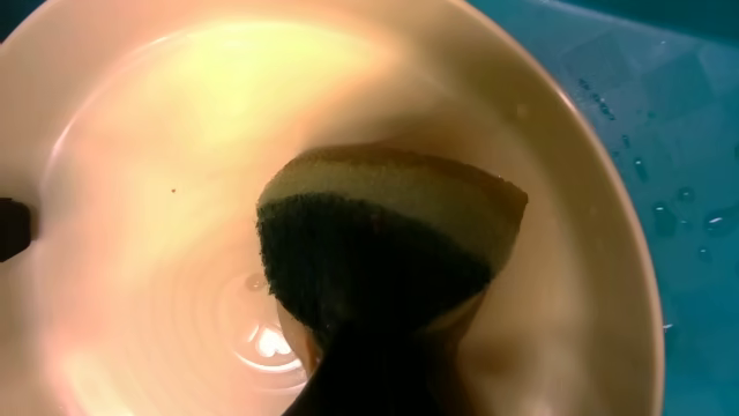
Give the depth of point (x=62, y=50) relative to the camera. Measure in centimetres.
approximately 9.7 cm

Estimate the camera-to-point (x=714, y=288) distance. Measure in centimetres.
approximately 9.0 cm

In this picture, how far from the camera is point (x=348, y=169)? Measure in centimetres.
approximately 9.4 cm

